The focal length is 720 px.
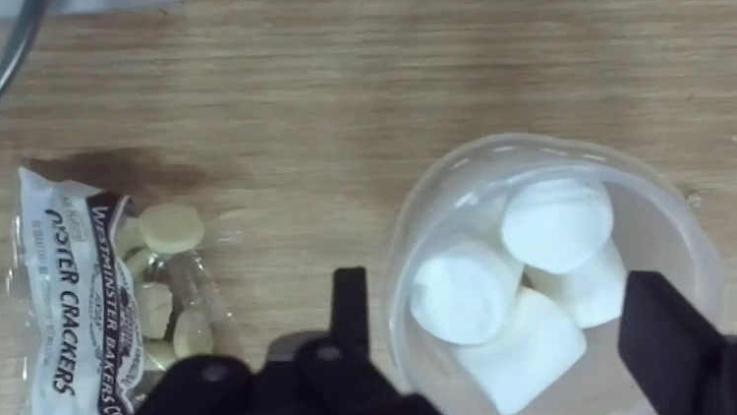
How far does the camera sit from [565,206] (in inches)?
7.32

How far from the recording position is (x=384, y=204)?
0.25m

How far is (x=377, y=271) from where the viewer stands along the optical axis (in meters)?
0.26

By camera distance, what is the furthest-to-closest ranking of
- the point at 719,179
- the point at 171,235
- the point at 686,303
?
the point at 719,179
the point at 171,235
the point at 686,303

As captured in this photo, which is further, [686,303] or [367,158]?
[367,158]

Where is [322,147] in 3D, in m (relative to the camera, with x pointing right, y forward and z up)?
(-0.016, 0.246, 0.021)

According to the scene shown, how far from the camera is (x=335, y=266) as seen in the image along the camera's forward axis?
260 millimetres

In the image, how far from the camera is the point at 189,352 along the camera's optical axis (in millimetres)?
245

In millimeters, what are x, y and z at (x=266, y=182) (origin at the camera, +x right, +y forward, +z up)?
(-35, 250, 9)

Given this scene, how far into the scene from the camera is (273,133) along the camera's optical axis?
0.800 feet

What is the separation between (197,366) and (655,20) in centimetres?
19.0

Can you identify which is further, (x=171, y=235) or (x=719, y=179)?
(x=719, y=179)

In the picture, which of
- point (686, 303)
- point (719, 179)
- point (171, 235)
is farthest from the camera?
point (719, 179)

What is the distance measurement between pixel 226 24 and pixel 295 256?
83 mm

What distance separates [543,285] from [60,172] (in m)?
0.17

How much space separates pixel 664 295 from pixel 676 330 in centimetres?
1.1

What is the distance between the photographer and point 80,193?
0.774ft

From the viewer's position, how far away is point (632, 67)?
238mm

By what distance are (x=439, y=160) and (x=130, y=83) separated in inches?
4.18

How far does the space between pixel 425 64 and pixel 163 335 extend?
0.415 ft

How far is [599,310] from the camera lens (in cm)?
21.7

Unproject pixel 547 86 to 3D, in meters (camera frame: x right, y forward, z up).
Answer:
(0.059, 0.240, 0.040)
